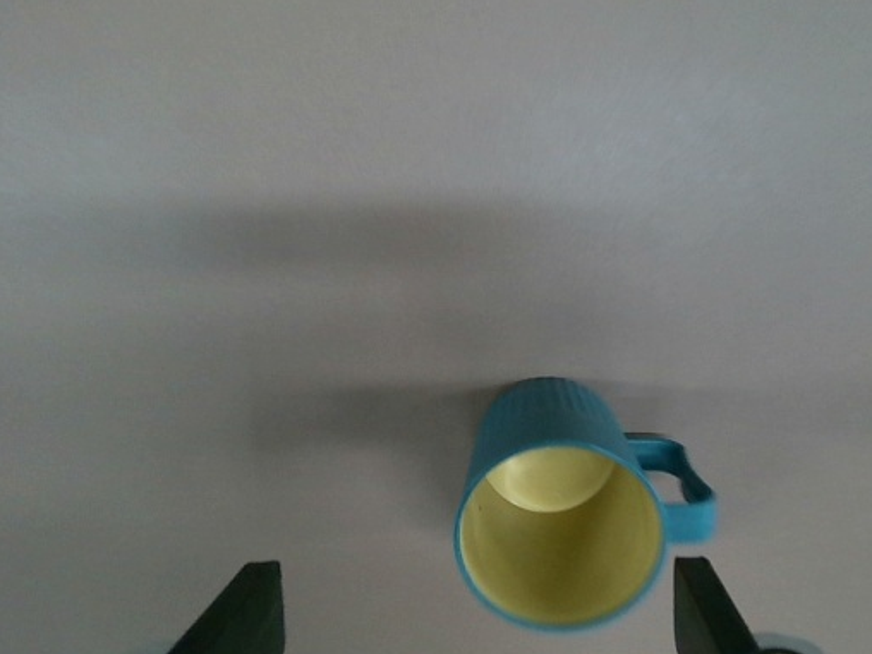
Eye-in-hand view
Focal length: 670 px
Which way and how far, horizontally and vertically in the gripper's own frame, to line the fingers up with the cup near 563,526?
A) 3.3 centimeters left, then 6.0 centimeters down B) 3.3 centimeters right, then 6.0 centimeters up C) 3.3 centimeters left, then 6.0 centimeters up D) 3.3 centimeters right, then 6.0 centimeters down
D

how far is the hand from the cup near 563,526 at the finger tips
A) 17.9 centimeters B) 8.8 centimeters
A

